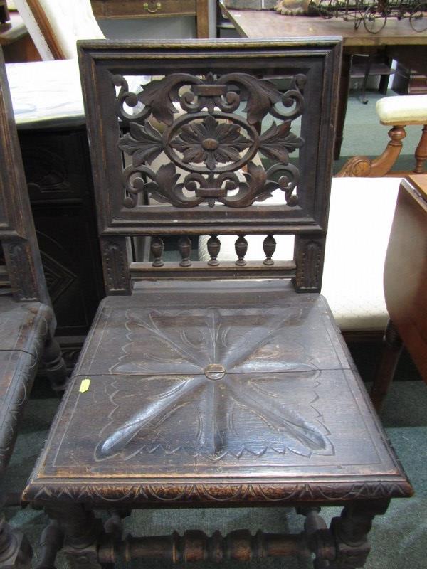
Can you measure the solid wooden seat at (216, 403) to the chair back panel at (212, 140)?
about 0.41 m

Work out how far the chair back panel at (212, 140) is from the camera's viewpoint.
about 1.22 m

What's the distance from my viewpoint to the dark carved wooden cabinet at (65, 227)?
about 1.52 m

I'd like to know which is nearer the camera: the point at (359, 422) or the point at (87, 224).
the point at (359, 422)

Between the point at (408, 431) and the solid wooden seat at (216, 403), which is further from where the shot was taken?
the point at (408, 431)

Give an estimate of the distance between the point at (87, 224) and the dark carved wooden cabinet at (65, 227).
about 0.04 m

